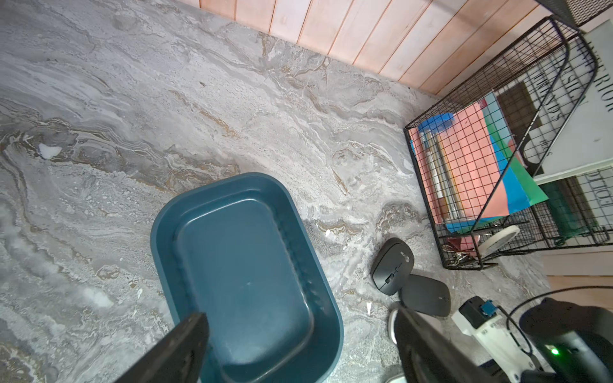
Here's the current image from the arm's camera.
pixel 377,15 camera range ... 43.4cm
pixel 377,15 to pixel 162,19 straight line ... 40.2cm
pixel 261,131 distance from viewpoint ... 37.2cm
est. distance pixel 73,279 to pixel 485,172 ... 64.2cm
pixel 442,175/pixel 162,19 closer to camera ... Pixel 162,19
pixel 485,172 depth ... 40.6cm
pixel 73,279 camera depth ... 24.2cm
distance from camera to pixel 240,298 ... 29.0cm
